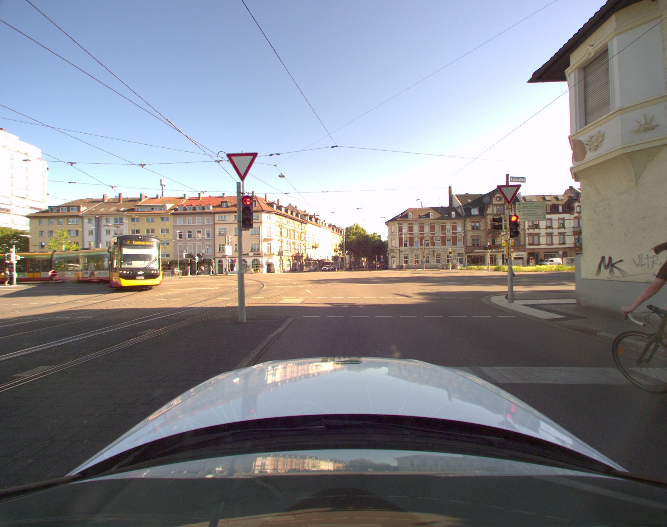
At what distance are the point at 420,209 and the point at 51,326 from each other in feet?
209

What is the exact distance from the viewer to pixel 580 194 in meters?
7.36

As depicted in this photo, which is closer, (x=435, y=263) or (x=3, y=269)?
(x=3, y=269)

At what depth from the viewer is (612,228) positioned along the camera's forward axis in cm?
671

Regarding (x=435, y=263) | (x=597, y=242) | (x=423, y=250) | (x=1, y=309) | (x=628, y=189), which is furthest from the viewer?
(x=435, y=263)

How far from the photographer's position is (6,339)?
16.6 ft

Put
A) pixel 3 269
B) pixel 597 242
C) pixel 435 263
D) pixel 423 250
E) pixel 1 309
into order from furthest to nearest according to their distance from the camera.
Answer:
pixel 435 263, pixel 423 250, pixel 3 269, pixel 1 309, pixel 597 242

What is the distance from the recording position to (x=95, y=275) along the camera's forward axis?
2398cm

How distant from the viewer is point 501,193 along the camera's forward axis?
8887 mm

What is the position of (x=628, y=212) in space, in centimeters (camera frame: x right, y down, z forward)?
(735, -123, 632)

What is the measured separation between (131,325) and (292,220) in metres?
64.2

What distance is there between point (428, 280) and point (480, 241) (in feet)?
152

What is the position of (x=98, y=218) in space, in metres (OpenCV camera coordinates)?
(-56.24, -10.03, 58.60)

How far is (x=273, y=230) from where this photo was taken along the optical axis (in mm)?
59338

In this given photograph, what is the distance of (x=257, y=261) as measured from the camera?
191 ft

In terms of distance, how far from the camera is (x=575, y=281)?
7687 millimetres

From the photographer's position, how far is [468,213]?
5747 cm

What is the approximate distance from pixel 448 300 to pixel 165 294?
537 inches

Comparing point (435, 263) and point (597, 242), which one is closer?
point (597, 242)

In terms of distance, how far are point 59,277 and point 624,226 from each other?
137ft

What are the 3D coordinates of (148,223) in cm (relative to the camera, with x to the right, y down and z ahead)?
(-4448, -884, 5843)

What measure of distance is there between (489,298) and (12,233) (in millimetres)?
111276

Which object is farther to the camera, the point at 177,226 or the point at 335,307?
the point at 177,226
